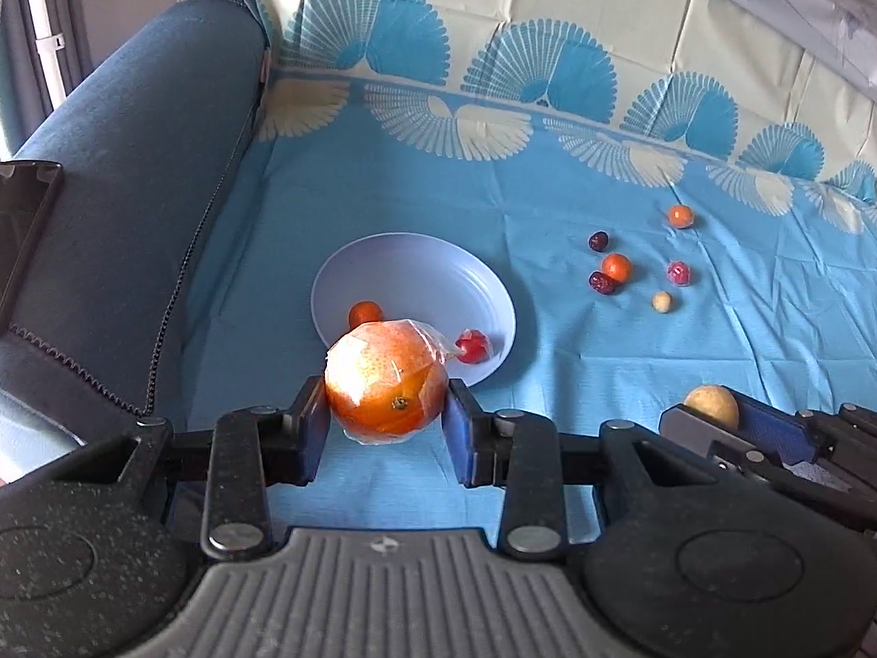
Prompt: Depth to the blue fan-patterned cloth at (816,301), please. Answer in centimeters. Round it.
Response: 57 cm

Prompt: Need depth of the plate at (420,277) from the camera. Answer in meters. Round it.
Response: 0.51 m

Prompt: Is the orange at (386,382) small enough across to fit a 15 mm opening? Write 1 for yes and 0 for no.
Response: 0

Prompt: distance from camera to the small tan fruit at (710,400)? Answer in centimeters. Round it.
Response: 16 cm

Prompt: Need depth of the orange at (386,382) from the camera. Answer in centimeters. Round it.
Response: 13 cm

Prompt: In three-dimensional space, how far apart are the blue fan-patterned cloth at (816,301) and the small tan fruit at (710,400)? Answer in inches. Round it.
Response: 26 in

